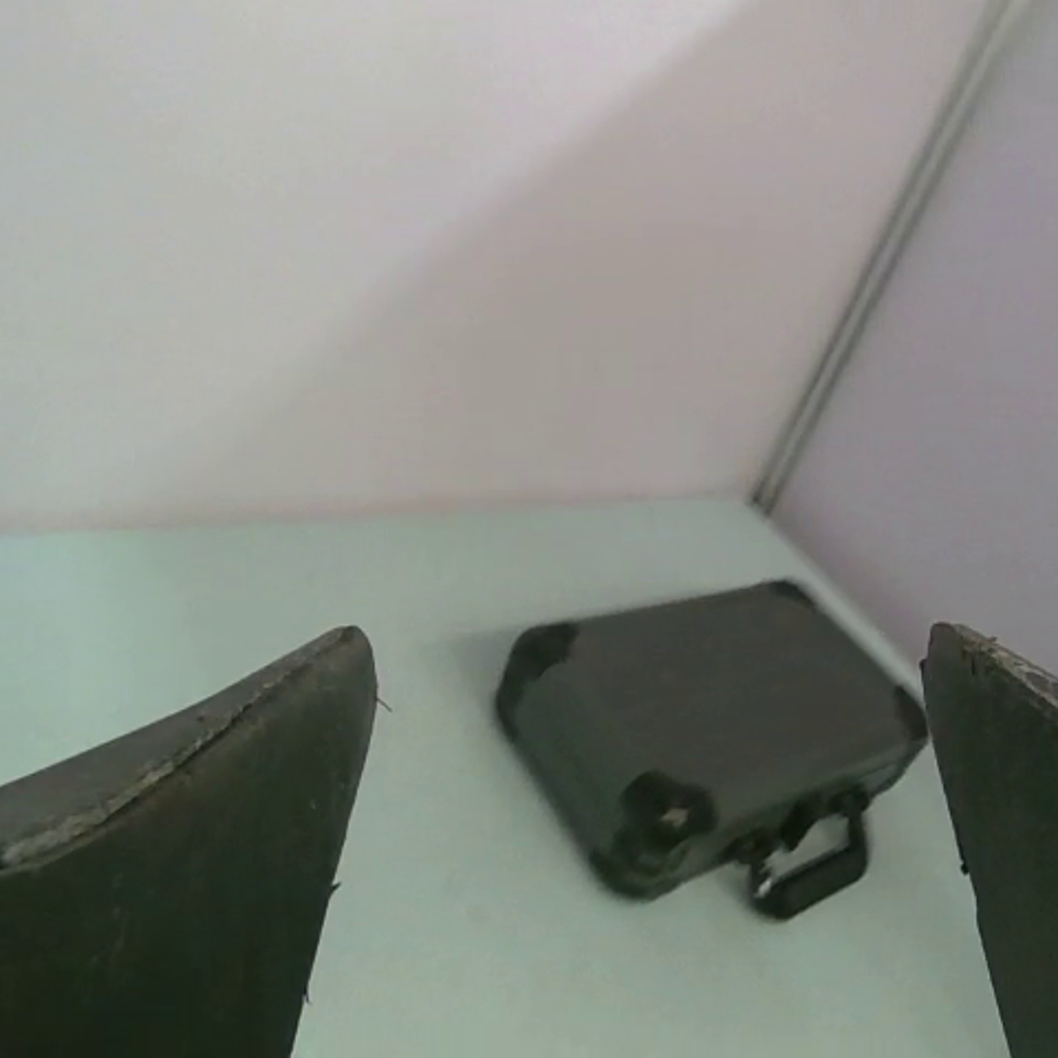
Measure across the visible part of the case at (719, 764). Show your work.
True span ≈ 22.3 cm
Opposite edges: (689, 600), (738, 862)
Span in pixels = √((738 - 689)² + (862 - 600)²) = 267 px
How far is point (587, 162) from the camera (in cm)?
82.9
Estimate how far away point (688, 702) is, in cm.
72.7
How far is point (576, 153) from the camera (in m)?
0.818
